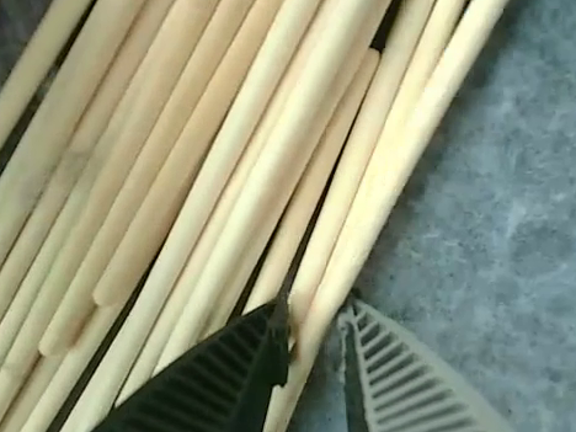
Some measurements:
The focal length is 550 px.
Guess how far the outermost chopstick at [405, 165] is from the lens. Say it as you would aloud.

Eleven centimetres.

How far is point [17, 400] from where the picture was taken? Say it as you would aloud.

Fourteen centimetres.

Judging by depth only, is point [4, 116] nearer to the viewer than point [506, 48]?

No.

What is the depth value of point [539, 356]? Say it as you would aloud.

Twelve centimetres.

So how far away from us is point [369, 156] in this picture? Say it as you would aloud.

Eleven centimetres.

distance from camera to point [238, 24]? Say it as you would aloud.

Eleven centimetres.

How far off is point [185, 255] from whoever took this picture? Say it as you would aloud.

Twelve centimetres.

